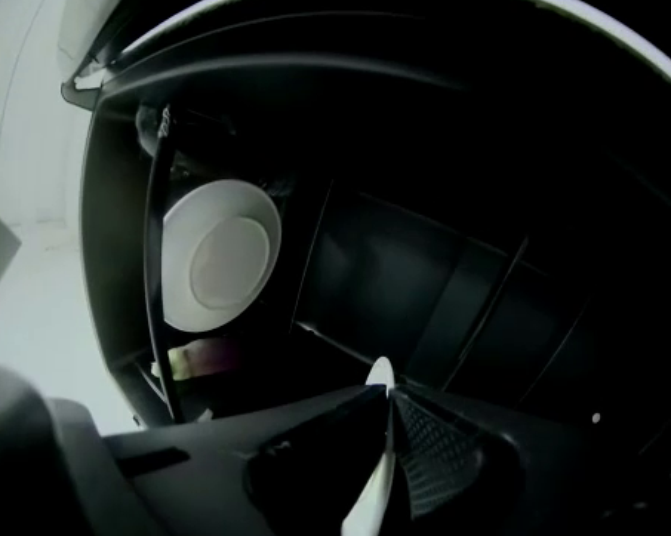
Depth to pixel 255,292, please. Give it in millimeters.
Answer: 255 mm
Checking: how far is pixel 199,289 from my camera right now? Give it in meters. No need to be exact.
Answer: 0.20 m
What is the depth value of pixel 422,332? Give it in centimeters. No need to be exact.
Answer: 34 cm
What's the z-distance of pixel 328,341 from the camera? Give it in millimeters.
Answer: 416 mm
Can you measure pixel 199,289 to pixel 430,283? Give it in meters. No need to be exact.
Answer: 0.30 m
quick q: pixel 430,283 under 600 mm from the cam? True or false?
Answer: true
